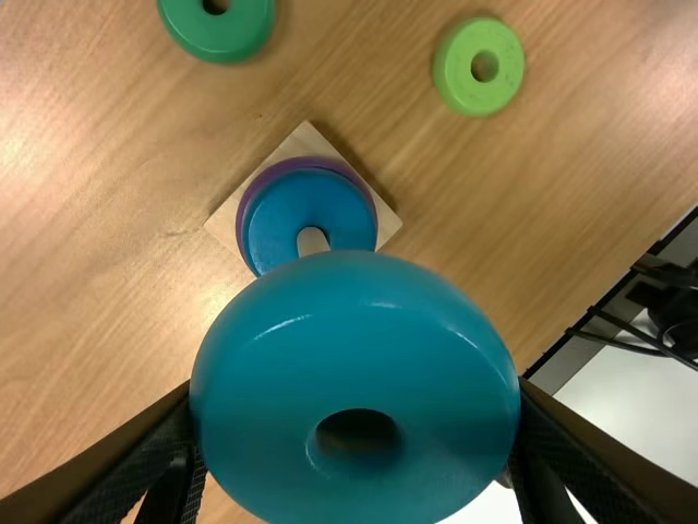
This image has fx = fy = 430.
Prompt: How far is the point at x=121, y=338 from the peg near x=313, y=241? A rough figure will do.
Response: 158 mm.

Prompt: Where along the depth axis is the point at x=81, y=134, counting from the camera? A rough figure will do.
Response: 233 mm.

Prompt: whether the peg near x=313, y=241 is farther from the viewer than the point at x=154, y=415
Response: Yes.

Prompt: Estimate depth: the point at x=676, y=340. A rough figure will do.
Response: 324 mm.

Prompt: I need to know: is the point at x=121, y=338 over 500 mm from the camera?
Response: No.

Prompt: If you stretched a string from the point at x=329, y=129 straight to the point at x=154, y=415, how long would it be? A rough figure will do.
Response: 211 mm.

